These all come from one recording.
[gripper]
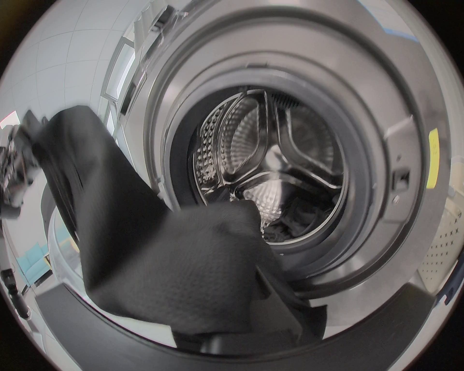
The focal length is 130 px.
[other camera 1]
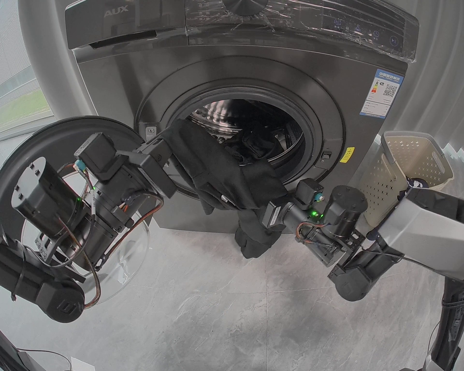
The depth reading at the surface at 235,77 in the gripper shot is 4.0 inches.
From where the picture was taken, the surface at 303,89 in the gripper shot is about 3.1 inches away.
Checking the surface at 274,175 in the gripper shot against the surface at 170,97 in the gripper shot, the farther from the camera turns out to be the surface at 274,175 in the gripper shot.
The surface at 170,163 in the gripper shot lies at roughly 8.4 inches from the camera.
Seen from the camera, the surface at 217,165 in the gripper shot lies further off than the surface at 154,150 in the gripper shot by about 11.5 inches.
